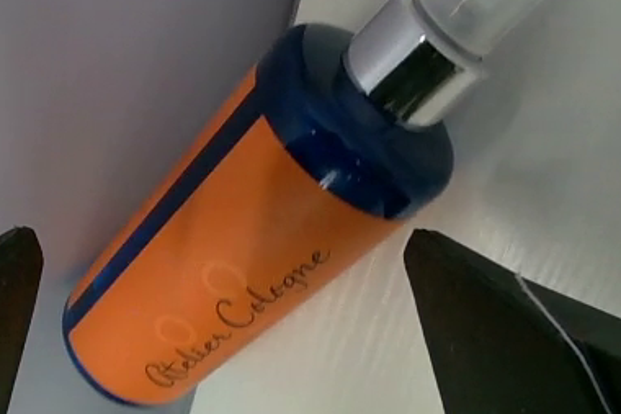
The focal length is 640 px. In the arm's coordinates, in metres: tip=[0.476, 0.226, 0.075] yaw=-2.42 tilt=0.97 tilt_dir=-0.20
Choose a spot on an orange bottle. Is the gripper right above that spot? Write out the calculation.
Orange bottle: pixel (259, 216)
Spot straight below the gripper: (252, 240)
Offset right in the image ≈ 0.003 m
Offset up in the image ≈ 0.007 m
Image right, in the arm's axes = (cos(yaw), sin(yaw)) = (cos(-2.42), sin(-2.42)) = (-0.751, -0.661)
Image up, in the arm's axes = (-sin(yaw), cos(yaw)) = (0.661, -0.751)
Move = offset right × image right + offset up × image up = 0.003 × (-0.751, -0.661) + 0.007 × (0.661, -0.751) = (0.002, -0.007) m
Target = tip + move = (0.476, 0.226) + (0.002, -0.007) = (0.478, 0.219) m
Distance to move = √(0.002² + (-0.007)²) = 0.007 m
Lined up (within 0.02 m)? 0.007 < 0.02, so yes
